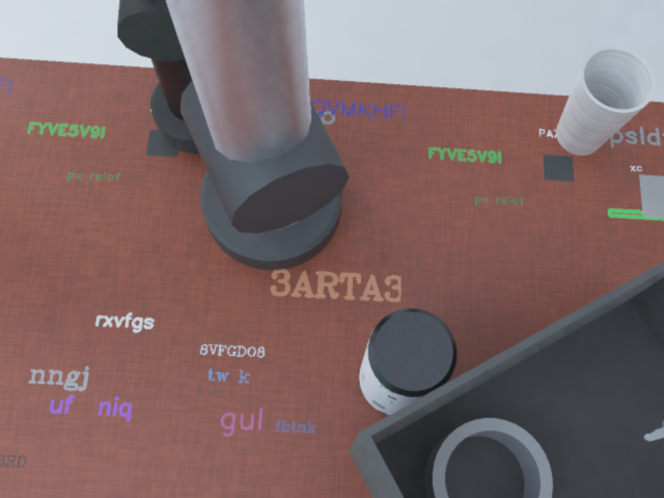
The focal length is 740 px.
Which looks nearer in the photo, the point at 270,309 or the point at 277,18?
the point at 277,18

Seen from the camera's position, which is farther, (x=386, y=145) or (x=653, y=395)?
(x=386, y=145)

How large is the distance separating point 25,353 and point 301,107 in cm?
34.5

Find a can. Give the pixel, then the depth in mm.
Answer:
(407,359), 534 mm

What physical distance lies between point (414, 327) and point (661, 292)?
236 mm

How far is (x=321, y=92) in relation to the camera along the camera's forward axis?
0.745m

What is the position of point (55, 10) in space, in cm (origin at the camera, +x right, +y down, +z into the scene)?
(-62.5, -53.9, 171.4)

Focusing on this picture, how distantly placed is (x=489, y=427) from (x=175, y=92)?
0.384 metres

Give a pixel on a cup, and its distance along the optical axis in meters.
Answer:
(613,88), 0.689 meters

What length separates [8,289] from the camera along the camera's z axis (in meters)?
0.672

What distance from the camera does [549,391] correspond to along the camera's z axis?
2.121 ft

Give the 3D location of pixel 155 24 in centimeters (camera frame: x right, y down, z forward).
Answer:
(-12.6, -16.1, 53.7)

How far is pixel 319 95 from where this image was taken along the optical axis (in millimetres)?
744

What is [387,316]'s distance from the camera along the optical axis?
0.547 m

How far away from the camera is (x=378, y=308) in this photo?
672mm

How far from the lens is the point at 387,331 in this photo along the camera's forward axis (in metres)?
0.541

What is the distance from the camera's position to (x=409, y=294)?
26.66 inches

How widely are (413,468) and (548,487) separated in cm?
11.3
